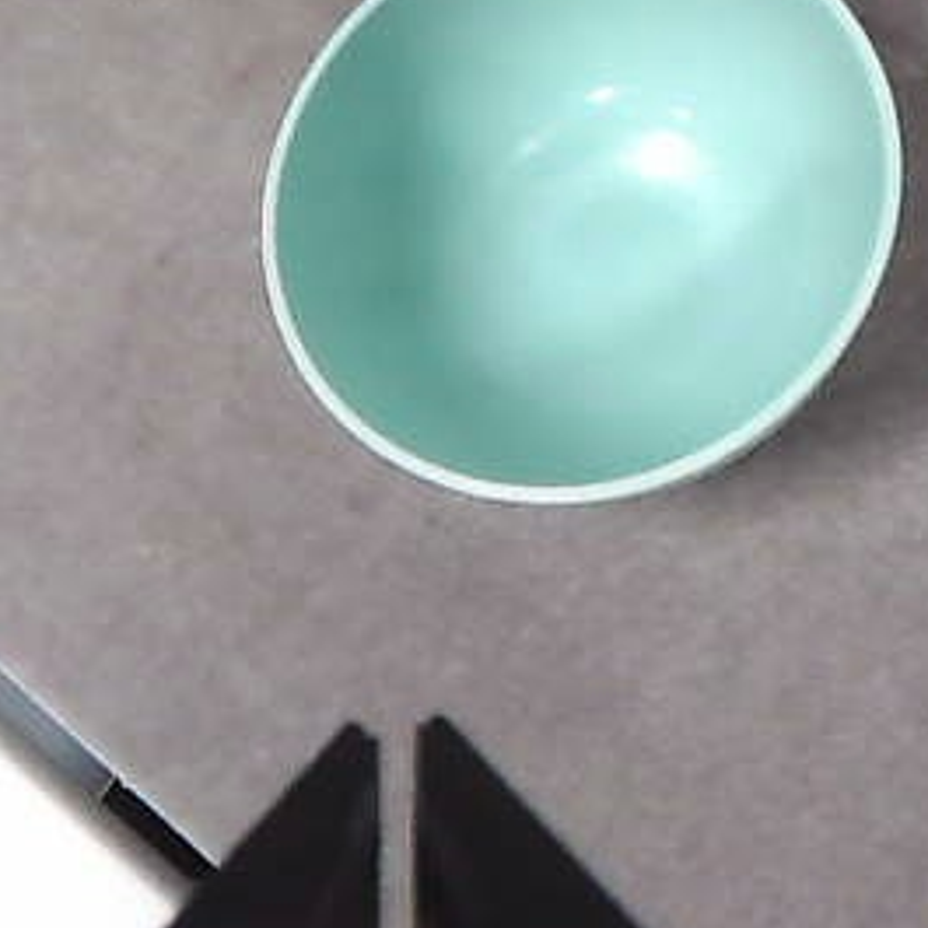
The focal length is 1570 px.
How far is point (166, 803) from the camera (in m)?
0.342
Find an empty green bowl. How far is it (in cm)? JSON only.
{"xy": [583, 201], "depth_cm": 34.0}
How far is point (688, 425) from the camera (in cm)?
29.9
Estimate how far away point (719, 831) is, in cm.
30.5
